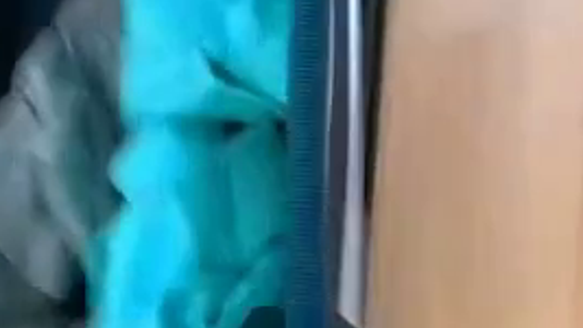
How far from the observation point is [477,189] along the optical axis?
342 mm

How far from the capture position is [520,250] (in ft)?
1.075

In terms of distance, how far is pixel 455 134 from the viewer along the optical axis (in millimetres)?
352

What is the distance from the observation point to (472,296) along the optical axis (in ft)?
1.110

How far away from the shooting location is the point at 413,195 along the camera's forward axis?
361 mm

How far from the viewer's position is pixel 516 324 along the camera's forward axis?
325 mm

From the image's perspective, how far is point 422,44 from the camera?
36.7 cm

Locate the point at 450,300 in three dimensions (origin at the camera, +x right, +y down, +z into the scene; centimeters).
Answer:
(7.6, 6.6, 34.5)

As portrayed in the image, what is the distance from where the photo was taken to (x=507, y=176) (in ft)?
1.098

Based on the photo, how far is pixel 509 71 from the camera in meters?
0.339
